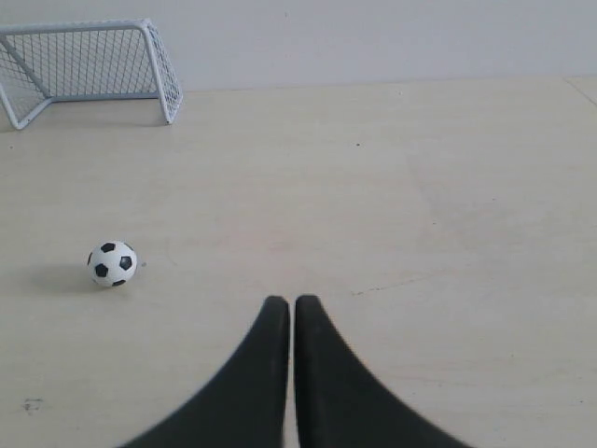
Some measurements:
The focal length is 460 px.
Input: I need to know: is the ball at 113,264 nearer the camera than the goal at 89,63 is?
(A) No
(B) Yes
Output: (B) Yes
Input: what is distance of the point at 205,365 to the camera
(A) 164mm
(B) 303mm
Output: (B) 303mm
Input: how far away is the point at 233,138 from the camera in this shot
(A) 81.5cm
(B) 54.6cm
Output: (B) 54.6cm
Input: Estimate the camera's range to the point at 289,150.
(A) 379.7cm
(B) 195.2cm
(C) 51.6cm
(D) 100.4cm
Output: (C) 51.6cm
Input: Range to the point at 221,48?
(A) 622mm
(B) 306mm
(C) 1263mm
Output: (A) 622mm
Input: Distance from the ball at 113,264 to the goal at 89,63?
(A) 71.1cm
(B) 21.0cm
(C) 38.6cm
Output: (C) 38.6cm
